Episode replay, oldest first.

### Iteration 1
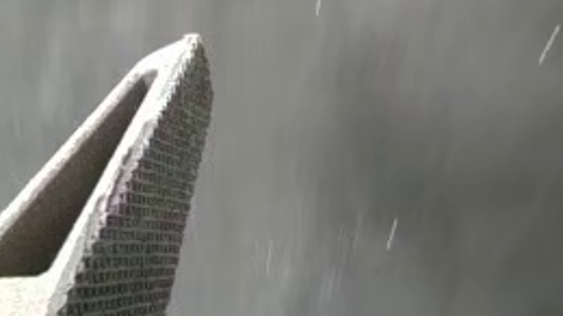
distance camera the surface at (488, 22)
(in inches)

8.5

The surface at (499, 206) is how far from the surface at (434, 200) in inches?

0.8

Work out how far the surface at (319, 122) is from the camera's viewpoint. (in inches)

8.6

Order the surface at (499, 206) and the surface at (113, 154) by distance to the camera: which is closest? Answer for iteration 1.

surface at (113, 154)

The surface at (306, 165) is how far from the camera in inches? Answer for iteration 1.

8.5


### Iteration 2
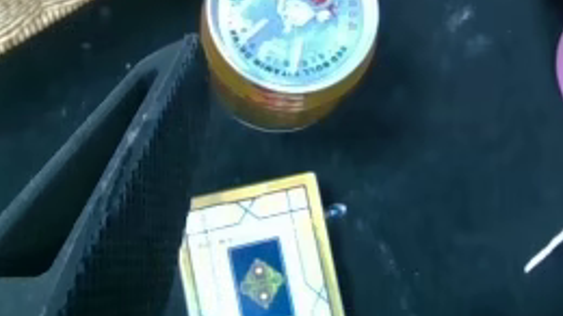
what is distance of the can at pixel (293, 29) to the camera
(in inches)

9.6


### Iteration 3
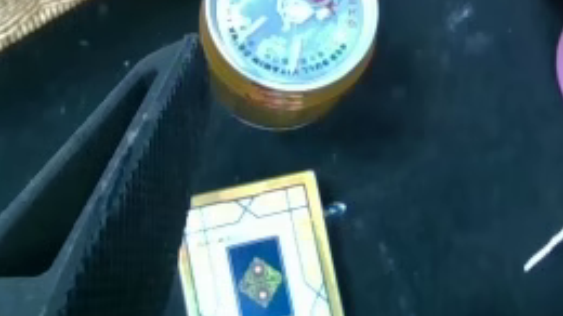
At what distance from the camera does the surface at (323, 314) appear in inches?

12.1

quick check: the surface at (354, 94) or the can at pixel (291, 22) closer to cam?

can at pixel (291, 22)

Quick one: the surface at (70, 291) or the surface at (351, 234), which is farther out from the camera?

surface at (351, 234)

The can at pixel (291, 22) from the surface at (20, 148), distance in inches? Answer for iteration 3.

5.5


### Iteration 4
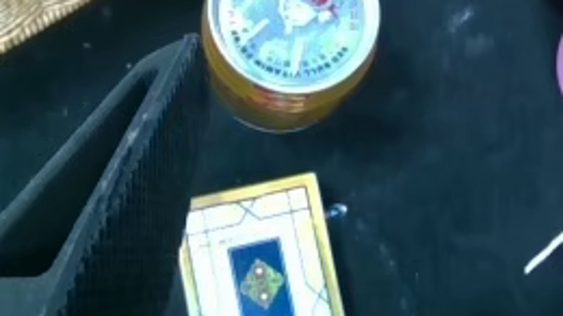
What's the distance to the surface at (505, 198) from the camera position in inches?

12.9

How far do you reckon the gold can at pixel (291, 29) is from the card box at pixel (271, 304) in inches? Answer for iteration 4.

4.8


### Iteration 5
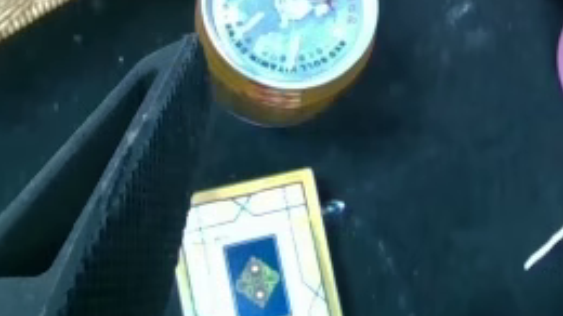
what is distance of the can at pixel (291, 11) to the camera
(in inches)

9.4

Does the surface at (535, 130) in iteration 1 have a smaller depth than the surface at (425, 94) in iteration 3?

Yes

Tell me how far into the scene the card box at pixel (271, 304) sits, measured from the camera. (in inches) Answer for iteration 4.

12.1

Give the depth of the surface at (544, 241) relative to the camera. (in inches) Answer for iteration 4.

12.9

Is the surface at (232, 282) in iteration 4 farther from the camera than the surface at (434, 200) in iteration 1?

Yes

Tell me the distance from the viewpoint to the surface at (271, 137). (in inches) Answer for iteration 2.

12.8

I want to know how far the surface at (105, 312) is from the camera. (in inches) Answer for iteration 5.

3.4

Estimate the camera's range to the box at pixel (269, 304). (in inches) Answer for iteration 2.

12.0

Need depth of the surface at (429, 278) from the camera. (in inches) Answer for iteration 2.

12.7

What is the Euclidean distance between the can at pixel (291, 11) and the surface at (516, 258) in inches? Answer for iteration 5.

6.5

